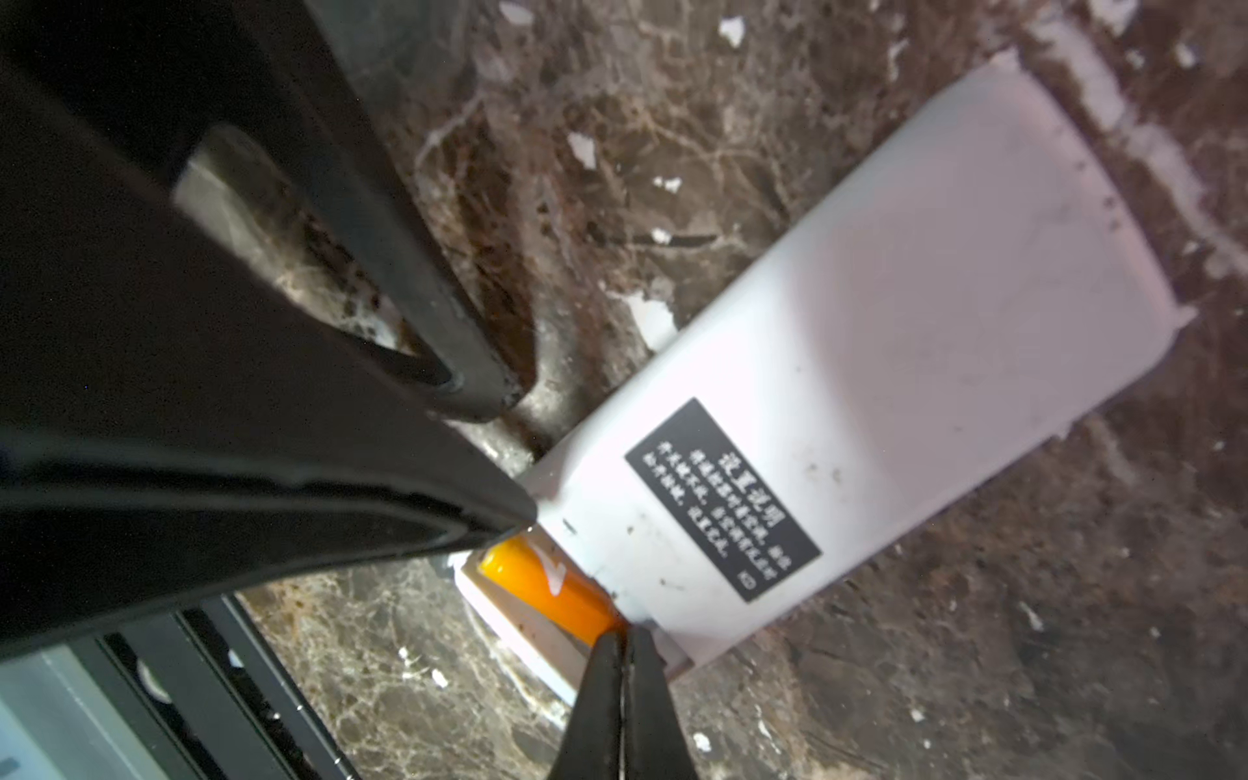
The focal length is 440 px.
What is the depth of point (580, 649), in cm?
9.5
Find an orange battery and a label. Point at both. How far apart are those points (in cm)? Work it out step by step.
Orange battery: at (526, 570), depth: about 9.0 cm
Label: at (686, 461), depth: about 8.0 cm
Offset across the image: about 3.8 cm
Depth offset = 9.0 - 8.0 = 1.0 cm
Straight-line distance = sqrt(offset across the image^2 + depth offset^2) = sqrt(3.8^2 + 1.0^2) = 3.9 cm
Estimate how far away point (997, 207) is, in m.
0.065
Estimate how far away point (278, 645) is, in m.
0.123
